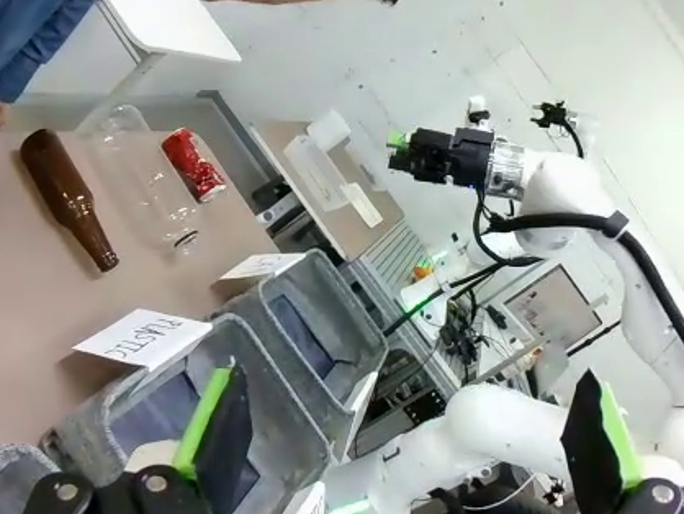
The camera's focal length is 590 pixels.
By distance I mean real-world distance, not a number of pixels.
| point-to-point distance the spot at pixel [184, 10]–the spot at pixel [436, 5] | 6.5 feet |
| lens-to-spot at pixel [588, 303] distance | 8.2 feet |
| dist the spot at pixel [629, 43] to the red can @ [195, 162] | 9.0 feet |
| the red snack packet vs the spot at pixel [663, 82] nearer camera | no red snack packet visible |
